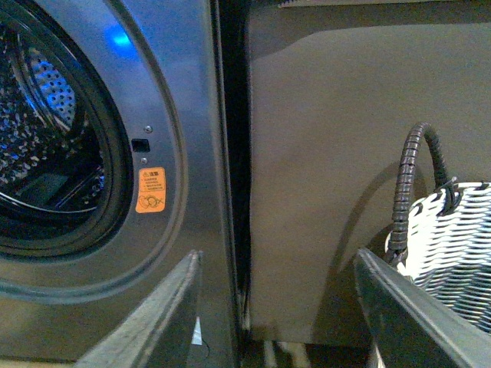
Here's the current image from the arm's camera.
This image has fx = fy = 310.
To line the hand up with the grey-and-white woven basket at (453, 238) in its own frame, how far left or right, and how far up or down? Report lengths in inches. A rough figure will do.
Right 9in, down 6in
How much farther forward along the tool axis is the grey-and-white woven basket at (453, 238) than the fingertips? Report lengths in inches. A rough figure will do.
8in
